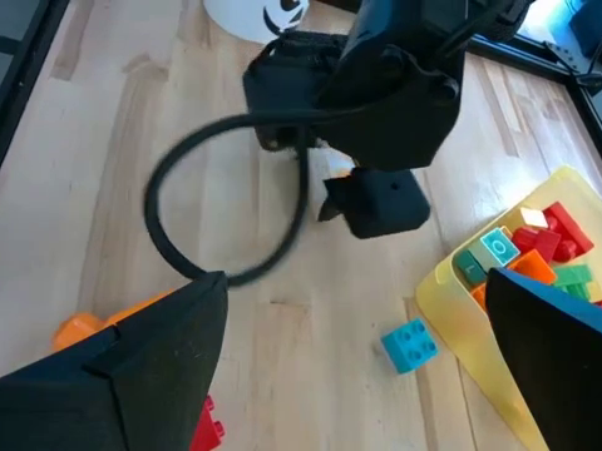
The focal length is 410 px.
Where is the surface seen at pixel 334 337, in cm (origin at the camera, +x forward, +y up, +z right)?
(32.3, -8.9, 2.7)

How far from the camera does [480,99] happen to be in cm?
56.4

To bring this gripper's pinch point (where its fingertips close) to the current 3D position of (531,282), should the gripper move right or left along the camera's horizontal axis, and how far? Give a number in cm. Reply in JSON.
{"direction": "right", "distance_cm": 3.6}

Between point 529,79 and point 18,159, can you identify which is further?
point 529,79

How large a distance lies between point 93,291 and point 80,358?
245 mm

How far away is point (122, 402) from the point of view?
62 millimetres

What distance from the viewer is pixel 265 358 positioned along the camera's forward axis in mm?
298

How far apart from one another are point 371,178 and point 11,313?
0.24 meters

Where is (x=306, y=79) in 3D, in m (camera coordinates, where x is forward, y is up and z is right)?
(0.219, 0.079, 0.003)

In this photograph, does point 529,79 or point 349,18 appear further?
point 529,79

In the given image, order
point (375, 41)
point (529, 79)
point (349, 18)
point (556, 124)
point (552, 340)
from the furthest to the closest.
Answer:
point (529, 79) → point (556, 124) → point (349, 18) → point (375, 41) → point (552, 340)

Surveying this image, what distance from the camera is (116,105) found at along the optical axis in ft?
1.19

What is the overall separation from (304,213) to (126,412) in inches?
11.81

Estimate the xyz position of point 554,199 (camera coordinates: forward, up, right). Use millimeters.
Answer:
(453, 30, 295)

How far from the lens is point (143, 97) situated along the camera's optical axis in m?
0.38

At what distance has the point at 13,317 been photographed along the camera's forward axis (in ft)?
0.86

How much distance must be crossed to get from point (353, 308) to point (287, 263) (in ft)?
0.22

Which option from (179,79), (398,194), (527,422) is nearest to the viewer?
(398,194)

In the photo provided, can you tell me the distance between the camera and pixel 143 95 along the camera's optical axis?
0.38 metres

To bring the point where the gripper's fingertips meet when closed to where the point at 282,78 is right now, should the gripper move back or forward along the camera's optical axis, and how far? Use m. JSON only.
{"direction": "forward", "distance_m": 0.112}

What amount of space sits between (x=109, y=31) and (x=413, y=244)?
0.36 metres

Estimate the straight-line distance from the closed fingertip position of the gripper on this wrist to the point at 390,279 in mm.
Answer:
268

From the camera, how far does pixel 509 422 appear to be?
0.33 meters

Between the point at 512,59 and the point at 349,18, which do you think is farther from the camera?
the point at 512,59

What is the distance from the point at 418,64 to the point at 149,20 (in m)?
0.36

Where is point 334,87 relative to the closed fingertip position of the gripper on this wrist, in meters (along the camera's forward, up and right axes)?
(0.077, 0.081, -0.003)

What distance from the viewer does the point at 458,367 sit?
13.59 inches
